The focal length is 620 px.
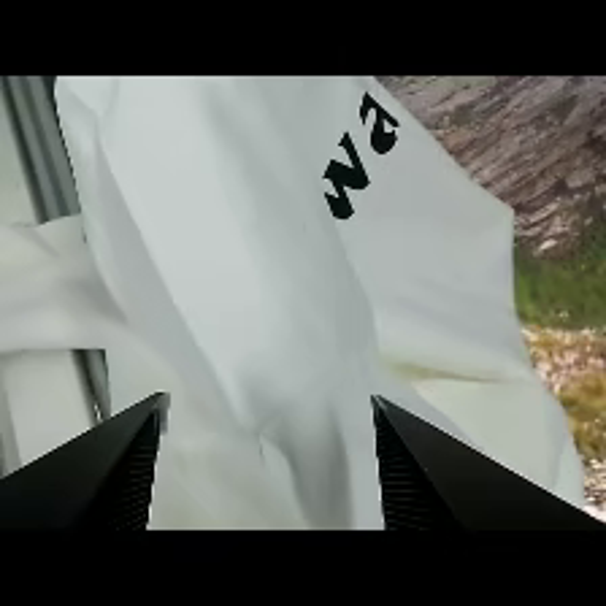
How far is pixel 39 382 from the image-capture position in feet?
1.688

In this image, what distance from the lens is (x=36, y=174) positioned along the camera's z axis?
0.607 metres

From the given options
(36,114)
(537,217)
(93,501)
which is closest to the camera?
(93,501)

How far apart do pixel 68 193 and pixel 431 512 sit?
52.1cm

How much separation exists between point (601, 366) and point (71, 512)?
382 mm

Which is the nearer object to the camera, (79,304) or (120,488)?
(120,488)

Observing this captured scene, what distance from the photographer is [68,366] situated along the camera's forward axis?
51.7 centimetres

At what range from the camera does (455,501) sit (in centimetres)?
14.2

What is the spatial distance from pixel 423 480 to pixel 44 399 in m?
0.415

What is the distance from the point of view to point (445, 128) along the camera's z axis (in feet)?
1.638

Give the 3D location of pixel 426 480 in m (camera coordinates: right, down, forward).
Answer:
(0.041, 0.036, 0.154)

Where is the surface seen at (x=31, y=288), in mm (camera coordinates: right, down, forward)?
(-200, -40, 534)

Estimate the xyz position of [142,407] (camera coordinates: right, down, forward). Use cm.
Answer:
(-3.5, 2.1, 17.7)

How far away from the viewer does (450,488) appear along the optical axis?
5.80 inches

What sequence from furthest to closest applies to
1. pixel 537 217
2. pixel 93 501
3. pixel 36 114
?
1. pixel 36 114
2. pixel 537 217
3. pixel 93 501

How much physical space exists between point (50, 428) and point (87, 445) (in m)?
0.378

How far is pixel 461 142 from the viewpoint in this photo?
19.34 inches

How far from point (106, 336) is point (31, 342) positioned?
0.069 m

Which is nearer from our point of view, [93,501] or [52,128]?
[93,501]

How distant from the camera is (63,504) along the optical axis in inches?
4.92

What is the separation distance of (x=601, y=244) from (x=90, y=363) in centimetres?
39.8

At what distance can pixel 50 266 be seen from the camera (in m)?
0.542
